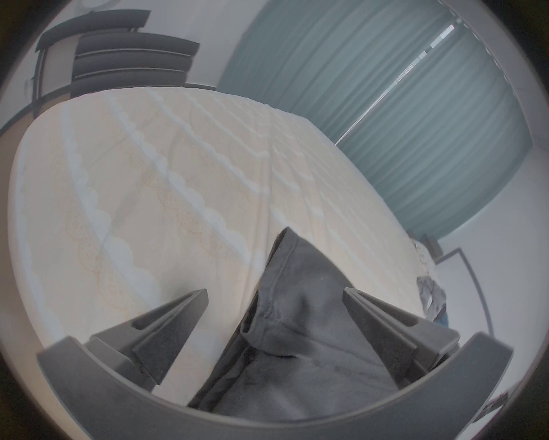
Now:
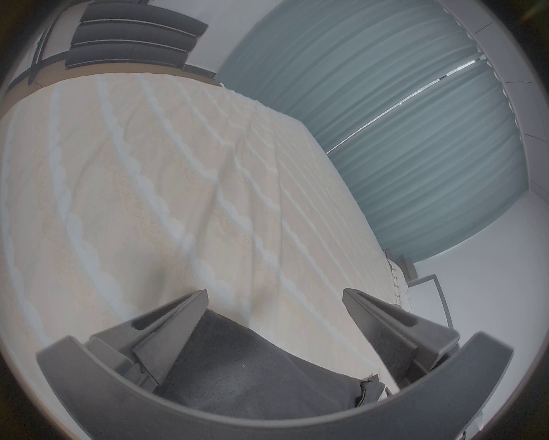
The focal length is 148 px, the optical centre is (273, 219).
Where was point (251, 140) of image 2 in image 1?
[276, 134]
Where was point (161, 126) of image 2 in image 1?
[213, 124]
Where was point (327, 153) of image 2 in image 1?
[337, 146]
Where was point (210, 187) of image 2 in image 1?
[263, 163]
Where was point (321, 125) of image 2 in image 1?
[324, 119]
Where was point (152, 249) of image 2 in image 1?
[239, 197]
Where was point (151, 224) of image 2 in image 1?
[233, 182]
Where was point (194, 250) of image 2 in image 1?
[266, 200]
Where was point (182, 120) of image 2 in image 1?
[225, 121]
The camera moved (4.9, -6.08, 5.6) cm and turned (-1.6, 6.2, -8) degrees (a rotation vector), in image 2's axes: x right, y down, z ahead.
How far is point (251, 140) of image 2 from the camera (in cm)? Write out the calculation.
Match in image 1: (276, 134)
Lens distortion: too large to triangulate
Depth by eye ≈ 30.1 cm
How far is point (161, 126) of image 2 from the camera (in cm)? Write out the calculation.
Match in image 1: (213, 124)
Lens distortion: too large to triangulate
Depth by eye ≈ 15.3 cm
